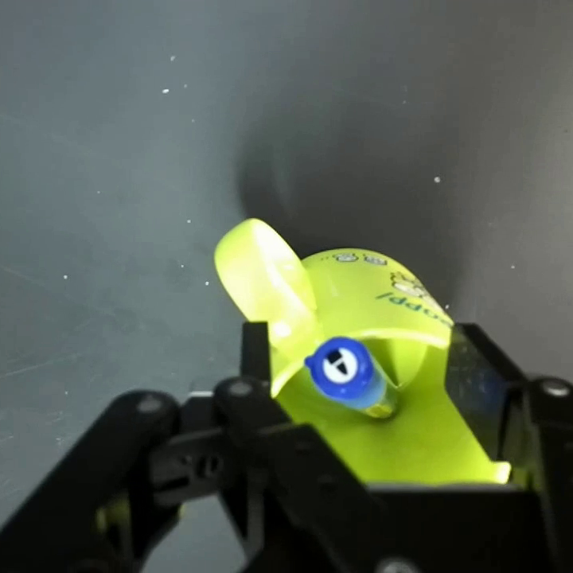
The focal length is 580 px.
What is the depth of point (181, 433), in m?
0.116
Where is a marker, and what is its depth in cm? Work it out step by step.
Location: (352, 383)
Endpoints: (330, 398), (377, 364)
Span in pixels = sqrt((377 - 330)^2 + (398 - 364)^2) = 58 px
True span: about 1.6 cm
Distance from the camera = focal length * true span / span in pixels = 580 * 1.6 / 58 = 16.0 cm
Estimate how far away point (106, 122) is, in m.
0.245
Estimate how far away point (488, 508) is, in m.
0.092
